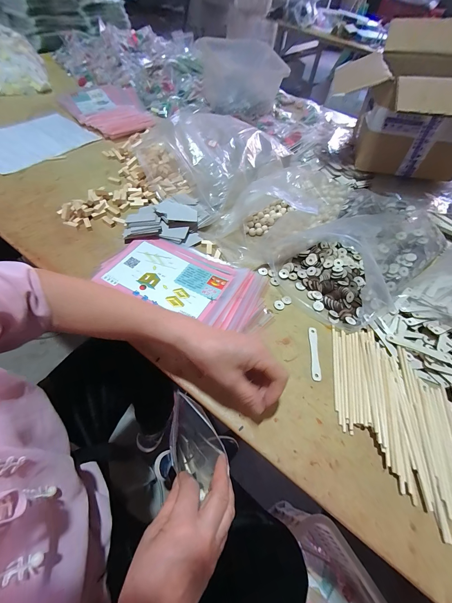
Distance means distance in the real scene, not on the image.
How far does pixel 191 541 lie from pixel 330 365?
0.953 feet

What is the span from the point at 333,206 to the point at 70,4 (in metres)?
1.46

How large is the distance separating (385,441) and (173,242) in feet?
1.57

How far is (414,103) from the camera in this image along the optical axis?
1.552 feet

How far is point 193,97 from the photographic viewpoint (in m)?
0.84

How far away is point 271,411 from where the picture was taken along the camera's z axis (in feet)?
1.16

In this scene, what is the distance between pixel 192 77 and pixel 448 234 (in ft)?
3.12

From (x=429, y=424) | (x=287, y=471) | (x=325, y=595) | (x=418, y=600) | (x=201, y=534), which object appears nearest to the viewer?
(x=201, y=534)

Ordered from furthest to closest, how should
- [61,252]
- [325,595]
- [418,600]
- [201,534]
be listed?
[418,600] → [325,595] → [61,252] → [201,534]

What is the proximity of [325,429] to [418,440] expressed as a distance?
0.12 m

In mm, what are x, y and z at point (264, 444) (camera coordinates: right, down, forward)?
(51, 189, 328)

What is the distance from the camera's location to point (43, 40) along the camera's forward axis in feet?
3.58

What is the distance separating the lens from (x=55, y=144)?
0.69m

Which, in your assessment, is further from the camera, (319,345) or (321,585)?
(321,585)

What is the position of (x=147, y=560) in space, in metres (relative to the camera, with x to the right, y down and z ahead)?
(-0.070, 0.229, 0.218)

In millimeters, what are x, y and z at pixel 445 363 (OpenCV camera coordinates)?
(350, 98, 394)

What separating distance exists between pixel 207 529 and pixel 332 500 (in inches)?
6.35

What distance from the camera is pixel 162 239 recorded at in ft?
1.67

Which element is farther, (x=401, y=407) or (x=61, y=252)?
(x=61, y=252)

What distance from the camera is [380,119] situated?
0.58m

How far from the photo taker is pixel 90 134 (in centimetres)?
71.8

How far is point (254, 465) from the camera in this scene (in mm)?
945

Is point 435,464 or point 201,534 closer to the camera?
point 201,534
